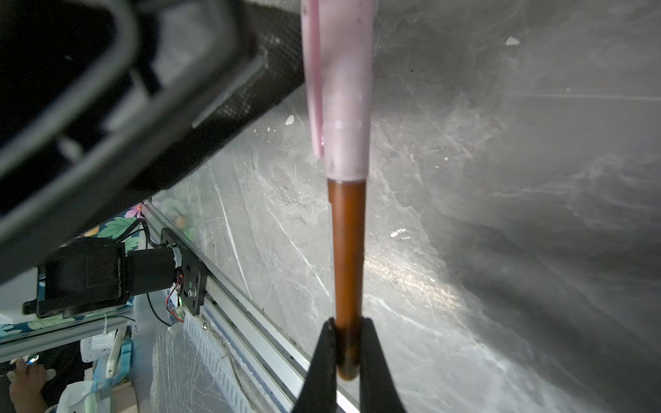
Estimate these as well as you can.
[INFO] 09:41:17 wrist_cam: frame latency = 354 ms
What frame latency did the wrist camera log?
The logged frame latency was 354 ms.
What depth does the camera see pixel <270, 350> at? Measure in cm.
Somewhere near 23.7 cm.
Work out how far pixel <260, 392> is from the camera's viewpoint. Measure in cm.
It's roughly 24.1 cm from the lens.
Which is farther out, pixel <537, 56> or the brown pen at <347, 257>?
Pixel <537, 56>, it's more distant.
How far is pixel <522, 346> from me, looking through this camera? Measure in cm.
Approximately 11.3 cm.
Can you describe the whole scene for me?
A close view shows a pen-like object, pink at one end and brown at the other, above a grey surface with a marbled look. A large dark piece of equipment fills the upper left corner. Below it are a metal rail, a black device with cables, and part of a person's hand near the bottom left corner.
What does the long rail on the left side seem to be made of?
It looks like metal, probably aluminium.
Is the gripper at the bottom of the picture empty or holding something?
It is holding the end of a slim stick-like object between its dark fingers.
